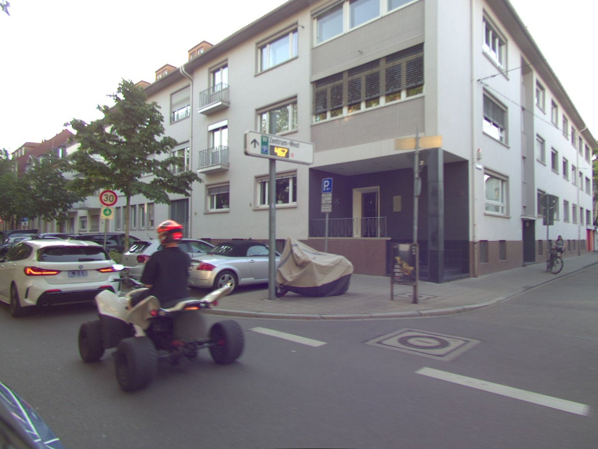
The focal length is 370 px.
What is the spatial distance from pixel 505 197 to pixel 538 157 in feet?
22.6

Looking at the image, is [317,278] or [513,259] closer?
[317,278]

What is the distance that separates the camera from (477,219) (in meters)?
12.9

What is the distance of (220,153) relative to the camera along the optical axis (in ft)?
64.0

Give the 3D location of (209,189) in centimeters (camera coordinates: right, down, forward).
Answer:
(-476, -179, 2015)

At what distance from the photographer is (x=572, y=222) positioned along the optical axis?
2776 centimetres

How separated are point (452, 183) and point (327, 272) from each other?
7.15 metres

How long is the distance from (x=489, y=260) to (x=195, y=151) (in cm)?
1563

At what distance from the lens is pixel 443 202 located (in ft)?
36.9

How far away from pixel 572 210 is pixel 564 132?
5874 millimetres

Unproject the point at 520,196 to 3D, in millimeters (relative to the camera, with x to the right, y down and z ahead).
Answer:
(10670, -1314, 17435)

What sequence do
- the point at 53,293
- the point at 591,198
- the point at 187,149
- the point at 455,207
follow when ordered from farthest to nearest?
the point at 591,198 > the point at 187,149 > the point at 455,207 > the point at 53,293

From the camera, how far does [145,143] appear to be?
12915mm

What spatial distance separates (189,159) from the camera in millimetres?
25980

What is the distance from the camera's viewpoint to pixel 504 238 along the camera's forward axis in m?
15.4

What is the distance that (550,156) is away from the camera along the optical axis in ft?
74.0

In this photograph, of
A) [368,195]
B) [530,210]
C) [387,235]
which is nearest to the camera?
[387,235]

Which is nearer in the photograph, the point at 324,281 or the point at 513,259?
the point at 324,281

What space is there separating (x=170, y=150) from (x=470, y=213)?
10.7 m

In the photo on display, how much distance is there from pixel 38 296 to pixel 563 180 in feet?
99.8

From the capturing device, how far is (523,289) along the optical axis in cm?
1023

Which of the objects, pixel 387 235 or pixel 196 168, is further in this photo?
pixel 196 168

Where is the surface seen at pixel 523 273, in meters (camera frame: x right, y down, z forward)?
(8.81, 1.87, 14.23)
